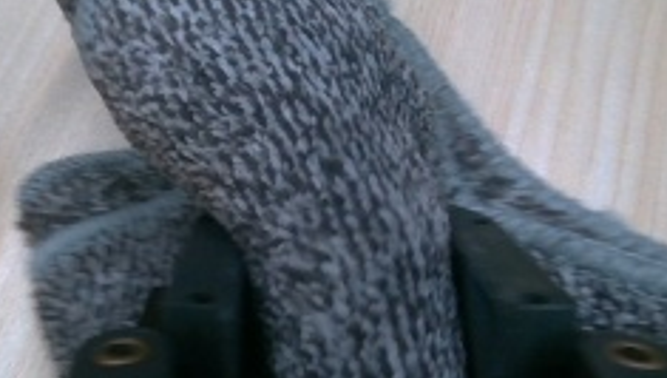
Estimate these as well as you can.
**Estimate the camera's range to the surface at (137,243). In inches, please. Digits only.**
3.9

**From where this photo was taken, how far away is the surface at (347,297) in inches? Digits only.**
3.2

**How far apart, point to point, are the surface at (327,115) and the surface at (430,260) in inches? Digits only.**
1.0

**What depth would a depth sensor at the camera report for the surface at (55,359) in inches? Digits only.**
3.9

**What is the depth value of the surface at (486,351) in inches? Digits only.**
3.0

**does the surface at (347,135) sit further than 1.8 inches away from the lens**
yes

